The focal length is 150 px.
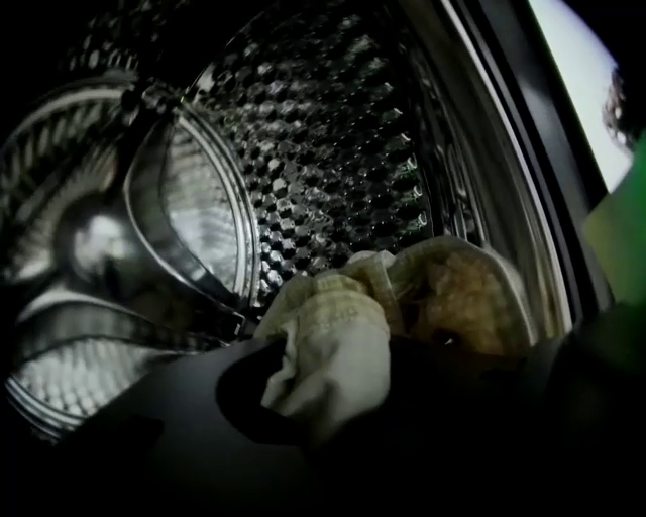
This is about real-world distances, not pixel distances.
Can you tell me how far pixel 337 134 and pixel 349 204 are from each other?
0.312ft

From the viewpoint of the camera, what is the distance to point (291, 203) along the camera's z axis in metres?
0.239

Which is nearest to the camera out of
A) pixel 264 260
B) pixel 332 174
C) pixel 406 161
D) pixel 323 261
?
pixel 406 161

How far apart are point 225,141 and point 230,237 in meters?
0.196

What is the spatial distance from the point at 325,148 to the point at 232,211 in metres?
0.215

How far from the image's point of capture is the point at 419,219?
160mm

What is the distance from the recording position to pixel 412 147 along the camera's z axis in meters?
0.135

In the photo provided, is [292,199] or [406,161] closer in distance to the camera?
[406,161]

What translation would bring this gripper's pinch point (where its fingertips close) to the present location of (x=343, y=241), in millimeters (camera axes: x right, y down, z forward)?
(18, -76, 103)

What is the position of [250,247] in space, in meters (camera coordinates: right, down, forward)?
(-0.153, -0.021, 0.295)

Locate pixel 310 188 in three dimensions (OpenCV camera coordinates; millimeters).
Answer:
(-22, -104, 215)

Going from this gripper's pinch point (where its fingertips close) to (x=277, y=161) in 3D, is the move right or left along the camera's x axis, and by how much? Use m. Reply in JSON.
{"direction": "left", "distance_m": 0.088}

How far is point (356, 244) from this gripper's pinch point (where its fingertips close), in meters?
0.124

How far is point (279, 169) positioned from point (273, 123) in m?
0.076

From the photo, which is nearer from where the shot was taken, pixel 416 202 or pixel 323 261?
pixel 416 202

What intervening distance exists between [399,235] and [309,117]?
204 mm

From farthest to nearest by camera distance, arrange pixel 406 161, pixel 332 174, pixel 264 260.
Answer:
pixel 264 260 → pixel 332 174 → pixel 406 161

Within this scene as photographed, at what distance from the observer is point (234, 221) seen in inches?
10.89

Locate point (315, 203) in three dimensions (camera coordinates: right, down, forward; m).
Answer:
(-0.015, -0.081, 0.219)

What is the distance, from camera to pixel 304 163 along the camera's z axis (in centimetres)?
20.3

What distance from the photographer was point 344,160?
0.581 ft

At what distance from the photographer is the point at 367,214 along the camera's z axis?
0.188 metres

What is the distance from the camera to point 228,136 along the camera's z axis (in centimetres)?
21.9

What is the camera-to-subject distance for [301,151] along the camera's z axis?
197 mm

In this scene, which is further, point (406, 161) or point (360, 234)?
point (360, 234)

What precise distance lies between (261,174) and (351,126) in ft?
0.574
